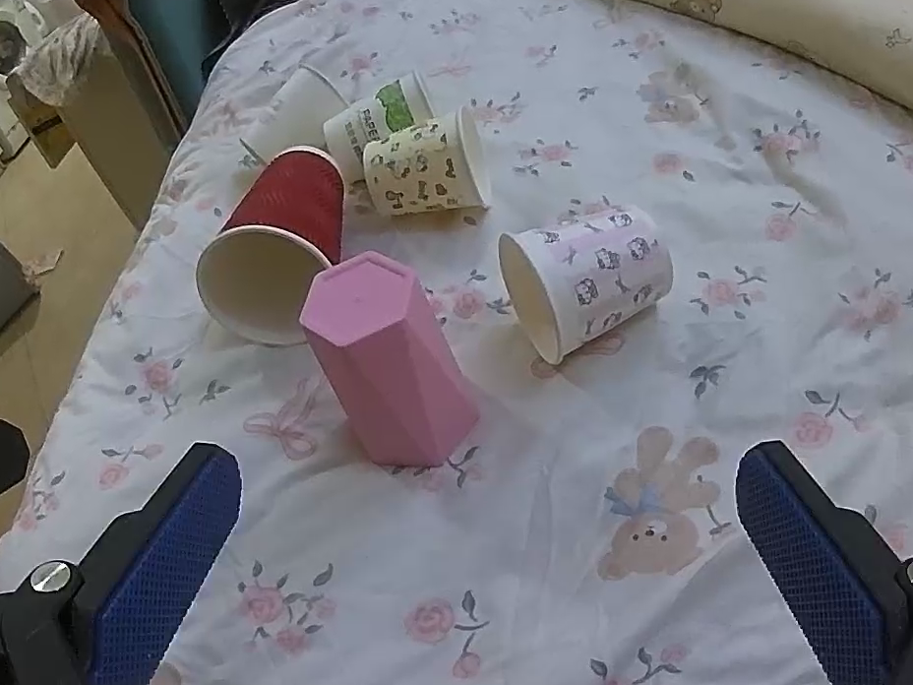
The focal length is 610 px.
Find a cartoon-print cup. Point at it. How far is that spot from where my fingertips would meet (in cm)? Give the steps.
Where the fingertips would meet: at (491, 443), depth ≈ 12.9 cm
Cartoon-print cup: at (574, 280), depth ≈ 28.0 cm
Ahead = object depth - fingertip depth = 28.0 - 12.9 = 15.1 cm
Right of the fingertips ≈ 3.9 cm
Down from the fingertips ≈ -3.4 cm
Straight-line distance = √(ahead² + right² + down²) = √(15.1² + 3.9² + (-3.4)²) = 16.0 cm
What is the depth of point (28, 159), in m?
2.011
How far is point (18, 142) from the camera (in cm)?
215.0
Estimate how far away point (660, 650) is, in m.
0.201
